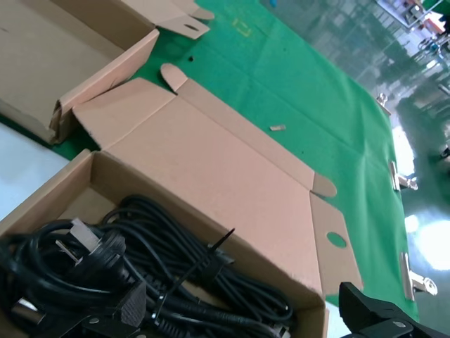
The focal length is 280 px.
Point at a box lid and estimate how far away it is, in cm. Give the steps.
Pixel: (191, 144)
Edge pixels: (112, 90), (352, 252)
Apparent size = √((352 − 112)² + (252 − 90)²) = 290 px
True size ≈ 32.4 cm
Distance = focal length × true size / apparent size = 280 × 32.4 / 290 = 31.3 cm
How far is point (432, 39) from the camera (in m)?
5.280
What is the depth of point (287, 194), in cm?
35.1
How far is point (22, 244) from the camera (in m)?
0.165
